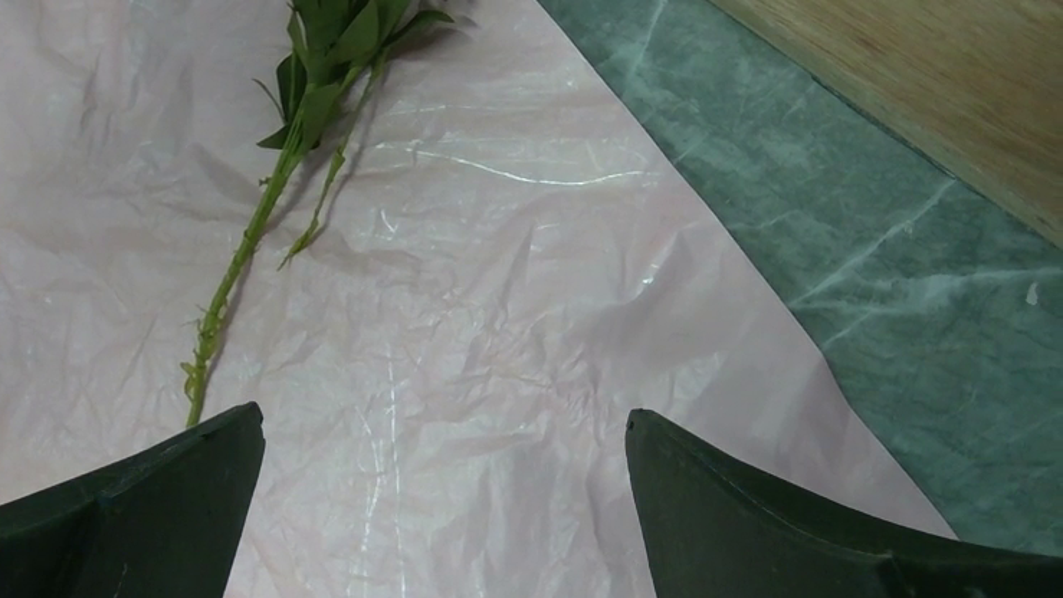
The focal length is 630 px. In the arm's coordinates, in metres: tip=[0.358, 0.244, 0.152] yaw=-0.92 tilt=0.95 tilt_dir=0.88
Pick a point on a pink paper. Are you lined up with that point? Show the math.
Pink paper: at (527, 293)
Where the gripper would land if it went straight down: (545, 396)
Offset right in the image ≈ -0.008 m
Offset up in the image ≈ 0.045 m
Image right, in the arm's axes = (cos(yaw), sin(yaw)) = (cos(-0.92), sin(-0.92)) = (0.606, -0.796)
Image up, in the arm's axes = (-sin(yaw), cos(yaw)) = (0.796, 0.606)
Move = offset right * image right + offset up * image up = -0.008 * (0.606, -0.796) + 0.045 * (0.796, 0.606) = (0.031, 0.034) m
New position = tip + move = (0.358, 0.244) + (0.031, 0.034) = (0.389, 0.278) m
Length of the move = sqrt(0.031^2 + 0.034^2) = 0.046 m
Lined up (within 0.02 m)? 0.046 >= 0.02, so no
